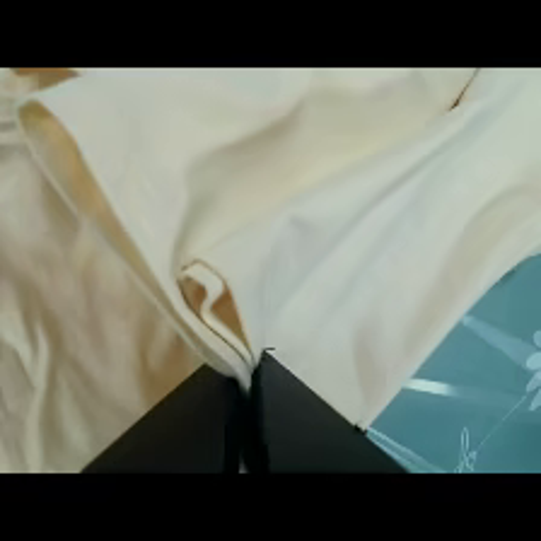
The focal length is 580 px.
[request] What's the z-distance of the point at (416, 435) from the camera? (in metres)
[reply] 0.376
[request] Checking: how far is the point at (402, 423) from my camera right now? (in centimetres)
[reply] 36.6
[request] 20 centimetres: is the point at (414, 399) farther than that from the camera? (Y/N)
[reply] Y.
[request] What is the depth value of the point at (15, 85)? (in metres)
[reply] 0.193
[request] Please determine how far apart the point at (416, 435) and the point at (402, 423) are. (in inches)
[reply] 0.7
